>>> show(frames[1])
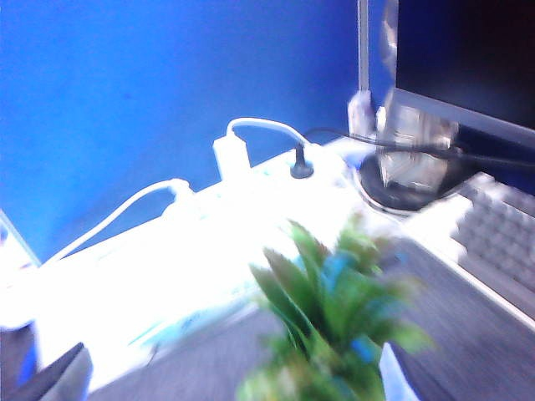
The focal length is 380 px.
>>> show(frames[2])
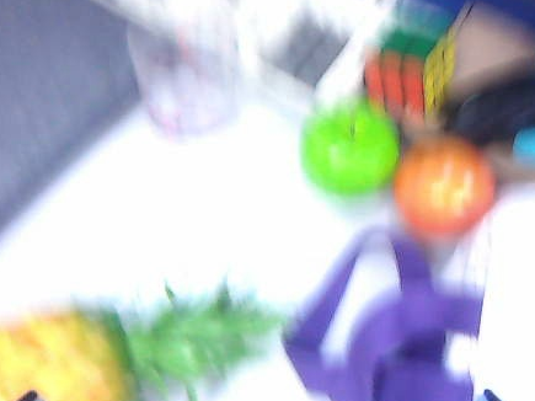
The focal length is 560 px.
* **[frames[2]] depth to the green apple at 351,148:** 41.0 cm.
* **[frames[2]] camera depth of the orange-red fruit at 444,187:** 39.5 cm.
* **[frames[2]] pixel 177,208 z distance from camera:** 44.8 cm.
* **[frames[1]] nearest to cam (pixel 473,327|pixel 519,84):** Pixel 519,84.
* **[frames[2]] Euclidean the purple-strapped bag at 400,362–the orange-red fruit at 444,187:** 12.8 cm.
